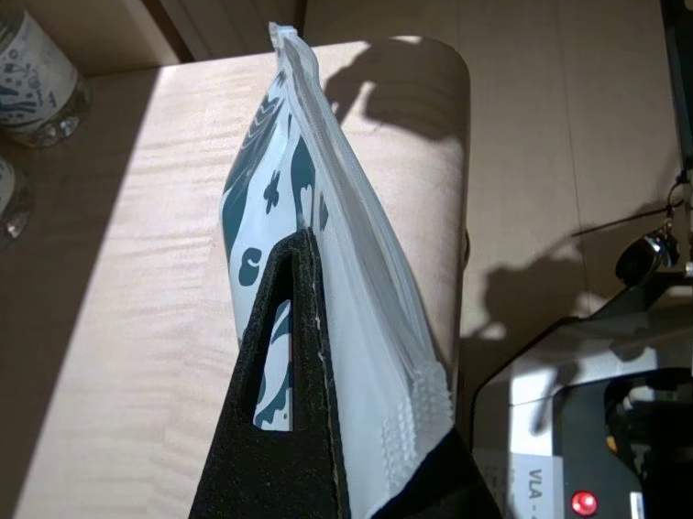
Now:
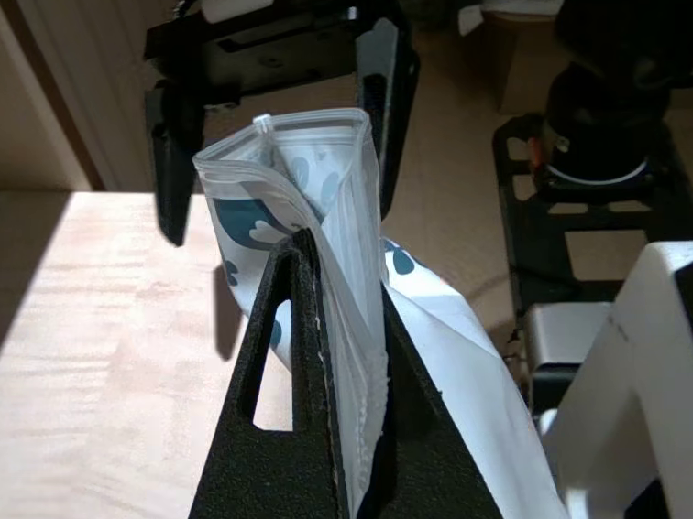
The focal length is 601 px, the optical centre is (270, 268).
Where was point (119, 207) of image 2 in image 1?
[209, 76]
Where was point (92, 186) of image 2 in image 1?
[179, 58]
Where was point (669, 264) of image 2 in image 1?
out of view
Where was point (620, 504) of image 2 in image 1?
out of view
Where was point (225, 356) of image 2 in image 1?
hidden
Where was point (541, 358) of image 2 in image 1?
out of view
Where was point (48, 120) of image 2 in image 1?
out of view
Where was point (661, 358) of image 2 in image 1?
out of view
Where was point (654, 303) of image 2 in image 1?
out of view
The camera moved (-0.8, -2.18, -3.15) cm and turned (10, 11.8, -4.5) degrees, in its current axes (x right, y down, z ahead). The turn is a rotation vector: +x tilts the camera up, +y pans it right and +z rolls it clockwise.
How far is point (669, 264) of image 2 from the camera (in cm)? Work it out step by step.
Match in image 1: out of view, so can't triangulate
Estimated depth ~ 21.2 cm
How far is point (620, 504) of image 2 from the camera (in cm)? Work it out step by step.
Match in image 1: out of view, so can't triangulate
Estimated depth ~ 35.1 cm
